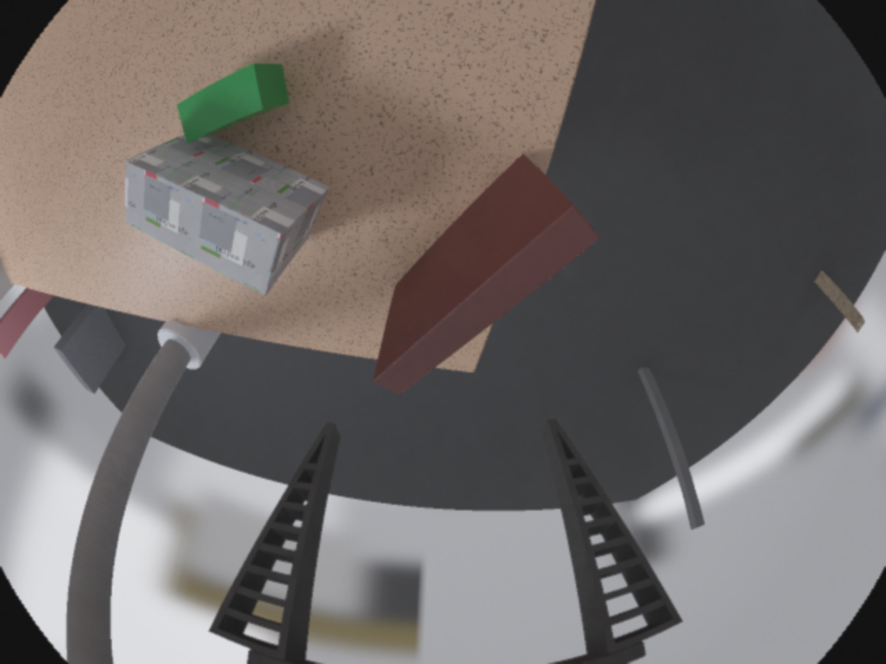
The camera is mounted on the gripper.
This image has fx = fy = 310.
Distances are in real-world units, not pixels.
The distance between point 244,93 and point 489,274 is 206 mm.
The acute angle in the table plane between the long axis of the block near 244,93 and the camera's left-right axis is 4°.
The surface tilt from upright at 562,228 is 89°.
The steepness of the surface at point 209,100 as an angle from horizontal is 0°.
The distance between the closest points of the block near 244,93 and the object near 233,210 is 4 mm.
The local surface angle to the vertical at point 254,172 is 0°.
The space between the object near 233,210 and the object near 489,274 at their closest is 96 mm.
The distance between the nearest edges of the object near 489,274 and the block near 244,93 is 172 mm.
